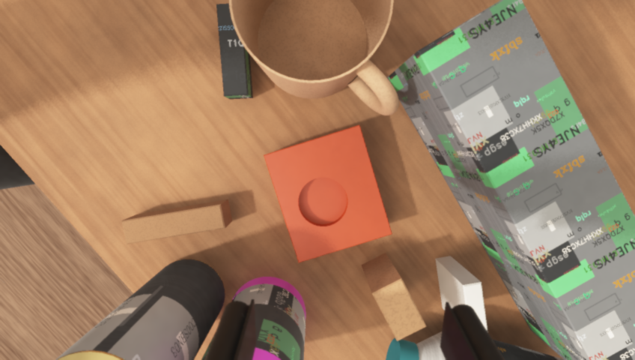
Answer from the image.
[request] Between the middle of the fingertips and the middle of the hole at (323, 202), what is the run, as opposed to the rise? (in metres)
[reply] 0.020m.
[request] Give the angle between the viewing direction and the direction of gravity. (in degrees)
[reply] 6 degrees.
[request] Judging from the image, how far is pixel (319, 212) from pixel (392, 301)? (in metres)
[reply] 0.073m.
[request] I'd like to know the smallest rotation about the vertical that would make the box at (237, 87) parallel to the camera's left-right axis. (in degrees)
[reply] 87 degrees.
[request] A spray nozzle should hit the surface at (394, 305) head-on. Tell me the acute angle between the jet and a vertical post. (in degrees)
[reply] 0 degrees.
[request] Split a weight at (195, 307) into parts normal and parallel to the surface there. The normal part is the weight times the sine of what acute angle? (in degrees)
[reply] 0 degrees.
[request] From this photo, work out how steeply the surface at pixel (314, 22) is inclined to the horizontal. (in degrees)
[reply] 0 degrees.
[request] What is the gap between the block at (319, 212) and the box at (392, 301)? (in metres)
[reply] 0.020m.
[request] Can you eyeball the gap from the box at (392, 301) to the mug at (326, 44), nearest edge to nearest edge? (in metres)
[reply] 0.098m.
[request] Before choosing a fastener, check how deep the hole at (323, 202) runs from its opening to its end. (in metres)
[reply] 0.007m.
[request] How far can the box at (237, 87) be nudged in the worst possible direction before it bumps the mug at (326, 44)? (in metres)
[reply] 0.005m.
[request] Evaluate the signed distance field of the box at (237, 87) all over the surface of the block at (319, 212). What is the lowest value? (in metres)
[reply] 0.041m.
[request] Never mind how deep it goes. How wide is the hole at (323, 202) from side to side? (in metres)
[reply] 0.033m.
